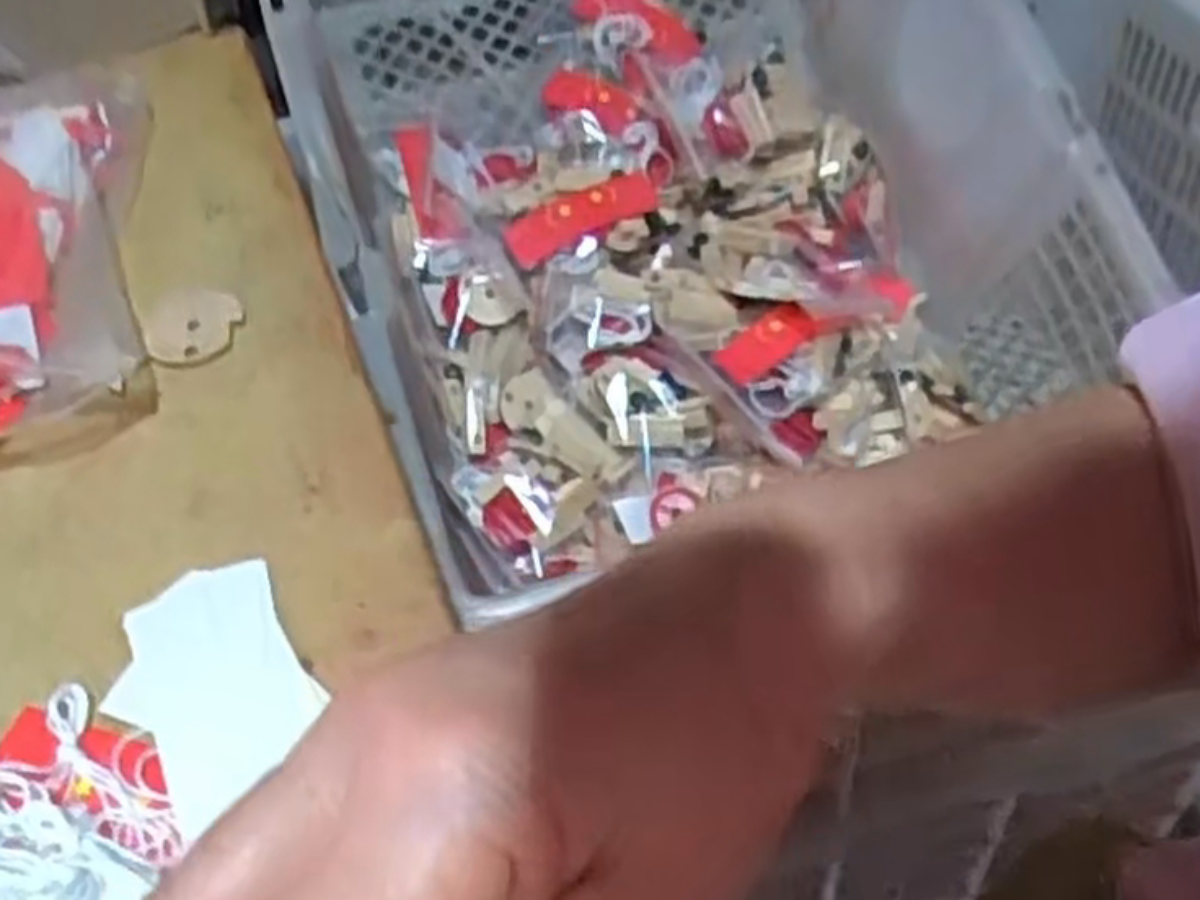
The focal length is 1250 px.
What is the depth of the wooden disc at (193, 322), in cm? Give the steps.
Endpoints: (142, 322), (245, 322)
Actual size ~ 4.0 cm
Size in pixels = 245 - 142 = 103 px
Depth = focal length * actual size / size in pixels = 1250 * 4.0 / 103 = 48.5 cm
